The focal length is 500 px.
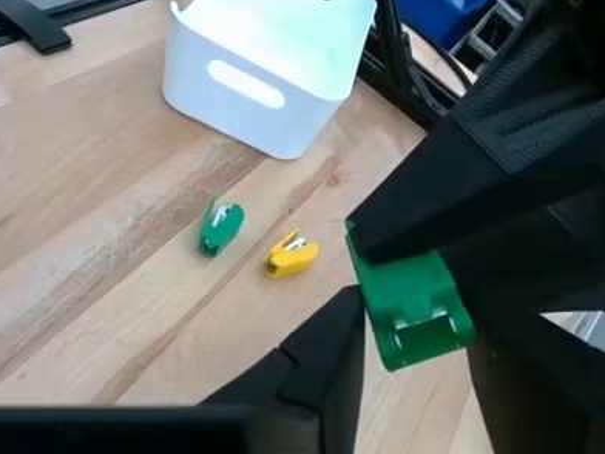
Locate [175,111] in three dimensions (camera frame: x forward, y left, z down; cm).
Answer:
(40.5, 9.8, -9.0)

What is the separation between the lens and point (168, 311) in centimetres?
31.4

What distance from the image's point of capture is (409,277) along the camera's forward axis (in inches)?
3.73

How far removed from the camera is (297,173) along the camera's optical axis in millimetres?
418

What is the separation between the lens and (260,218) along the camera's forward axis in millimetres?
378

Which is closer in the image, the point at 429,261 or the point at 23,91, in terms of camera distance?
the point at 429,261

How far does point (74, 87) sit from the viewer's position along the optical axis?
1.250 ft

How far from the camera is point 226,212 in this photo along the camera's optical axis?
1.154 ft

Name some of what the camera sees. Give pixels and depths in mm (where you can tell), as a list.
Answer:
- green stapler (408, 309): 90 mm
- white bin (272, 62)

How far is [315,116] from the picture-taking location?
374mm

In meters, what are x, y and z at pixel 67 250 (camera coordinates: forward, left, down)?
(0.311, 0.136, 0.014)

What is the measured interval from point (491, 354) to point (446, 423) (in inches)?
11.33

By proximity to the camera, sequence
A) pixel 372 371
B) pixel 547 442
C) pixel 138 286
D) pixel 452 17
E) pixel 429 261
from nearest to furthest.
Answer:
1. pixel 547 442
2. pixel 429 261
3. pixel 138 286
4. pixel 372 371
5. pixel 452 17

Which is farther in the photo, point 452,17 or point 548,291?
point 452,17

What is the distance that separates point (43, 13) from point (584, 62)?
16.13 inches

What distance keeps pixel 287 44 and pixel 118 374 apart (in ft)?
1.14

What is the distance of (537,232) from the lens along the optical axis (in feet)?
0.38

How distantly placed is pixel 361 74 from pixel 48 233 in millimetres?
346
